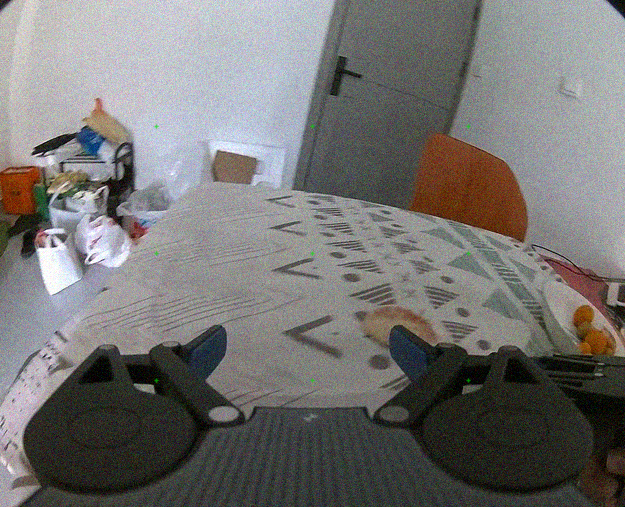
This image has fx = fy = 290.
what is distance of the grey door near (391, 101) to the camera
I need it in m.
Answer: 1.45m.
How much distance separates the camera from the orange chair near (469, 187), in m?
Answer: 0.78m.
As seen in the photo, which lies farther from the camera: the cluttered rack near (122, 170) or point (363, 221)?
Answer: The cluttered rack near (122, 170).
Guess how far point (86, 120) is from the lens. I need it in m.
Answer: 1.14m.
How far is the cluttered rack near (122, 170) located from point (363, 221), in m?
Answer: 1.55m.
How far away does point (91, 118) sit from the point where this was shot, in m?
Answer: 1.15m.
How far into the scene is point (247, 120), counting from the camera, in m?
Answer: 1.45m.
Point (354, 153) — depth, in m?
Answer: 1.61m.
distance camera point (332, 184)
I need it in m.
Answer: 1.70m.
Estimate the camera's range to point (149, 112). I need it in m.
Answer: 1.32m.
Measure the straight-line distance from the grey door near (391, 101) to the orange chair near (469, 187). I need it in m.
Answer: 0.96m.
